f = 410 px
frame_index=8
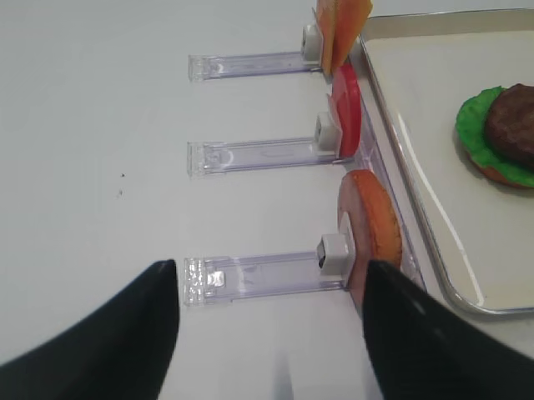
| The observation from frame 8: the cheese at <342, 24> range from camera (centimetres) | 42.1 |
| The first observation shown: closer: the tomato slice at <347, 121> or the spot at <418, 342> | spot at <418, 342> |
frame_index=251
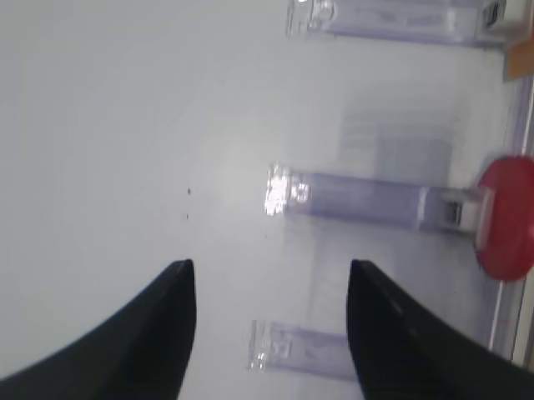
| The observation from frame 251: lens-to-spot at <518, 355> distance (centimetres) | 30.6 |
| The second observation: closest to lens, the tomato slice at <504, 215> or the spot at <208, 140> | tomato slice at <504, 215> |
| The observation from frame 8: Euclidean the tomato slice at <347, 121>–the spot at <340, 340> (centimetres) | 17.9 |
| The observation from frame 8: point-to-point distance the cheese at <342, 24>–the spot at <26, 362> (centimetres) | 41.8 |
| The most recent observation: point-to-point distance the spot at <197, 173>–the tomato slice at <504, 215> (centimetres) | 21.7 |
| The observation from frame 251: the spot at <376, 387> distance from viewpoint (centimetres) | 9.3 |
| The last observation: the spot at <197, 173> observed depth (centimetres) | 33.1 |
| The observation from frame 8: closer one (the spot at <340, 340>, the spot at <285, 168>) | spot at <340, 340> |
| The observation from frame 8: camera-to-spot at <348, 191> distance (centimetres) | 29.3 |
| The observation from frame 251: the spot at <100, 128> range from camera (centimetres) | 33.9 |
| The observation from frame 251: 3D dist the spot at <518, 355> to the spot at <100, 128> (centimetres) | 36.9 |
